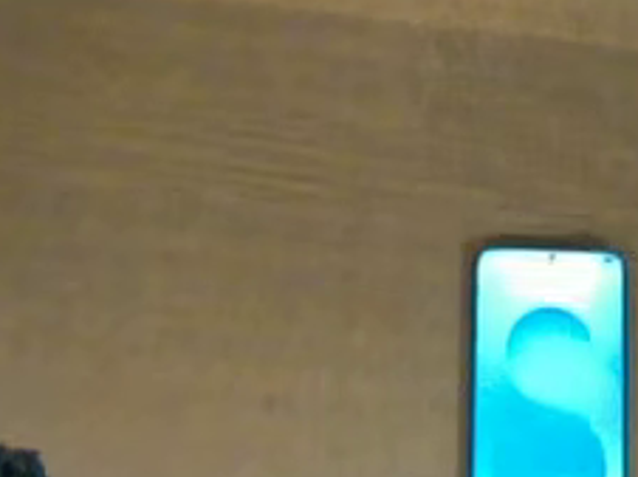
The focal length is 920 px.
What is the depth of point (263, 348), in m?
0.433
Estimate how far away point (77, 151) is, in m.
0.436
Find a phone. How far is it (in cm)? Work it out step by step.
Position in the image: (551, 289)
Edge pixels: (472, 417), (625, 417)
Apparent size = 625 − 472 = 153 px
True size ≈ 7.4 cm
Distance = focal length × true size ÷ apparent size = 920 × 7.4 ÷ 153 = 44.5 cm
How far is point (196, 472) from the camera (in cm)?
42.0
